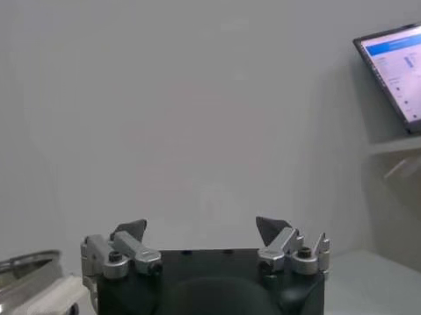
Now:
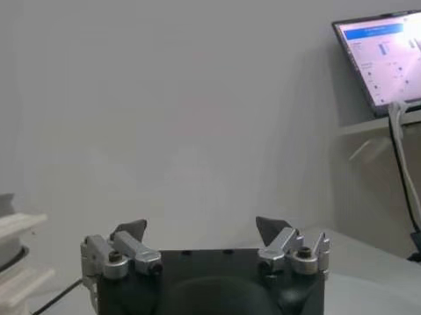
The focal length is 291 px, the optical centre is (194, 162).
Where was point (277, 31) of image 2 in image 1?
[297, 53]
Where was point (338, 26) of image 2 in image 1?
[360, 43]
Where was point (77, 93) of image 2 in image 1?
[106, 132]
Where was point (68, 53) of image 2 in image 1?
[95, 95]
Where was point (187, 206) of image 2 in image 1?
[221, 236]
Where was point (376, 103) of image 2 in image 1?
[409, 120]
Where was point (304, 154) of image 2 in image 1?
[336, 174]
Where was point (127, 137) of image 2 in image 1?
[156, 171]
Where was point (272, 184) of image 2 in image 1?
[305, 208]
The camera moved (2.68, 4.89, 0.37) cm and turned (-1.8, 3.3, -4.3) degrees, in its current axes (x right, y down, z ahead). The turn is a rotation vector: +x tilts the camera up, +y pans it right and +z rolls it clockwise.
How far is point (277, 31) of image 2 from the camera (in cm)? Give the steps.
Same point in image 1: (297, 53)
Lens distortion: small
With the camera's turn undone = (297, 53) rotated by (1.8, -3.3, 4.3) degrees = (288, 52)
Disparity in y = 52 - 31 = 21 px
Pixels from centre = 52 - 162 = -110 px
Depth = (focal length * move down - pixels from centre * move ahead) / disparity = (291 * 4.89 - (-110) * 0.37) / 21 = (1422.99 - (-40.7)) / 21 = 1463.69 / 21 = 69.7 cm
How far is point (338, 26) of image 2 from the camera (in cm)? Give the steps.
Same point in image 1: (360, 43)
Lens distortion: small
With the camera's turn undone = (360, 43) rotated by (1.8, -3.3, 4.3) degrees = (349, 48)
Disparity in y = 48 - 26 = 22 px
Pixels from centre = 48 - 162 = -114 px
Depth = (focal length * move down - pixels from centre * move ahead) / disparity = (291 * 4.89 - (-114) * 0.37) / 22 = (1422.99 - (-42.18)) / 22 = 1465.17 / 22 = 66.6 cm
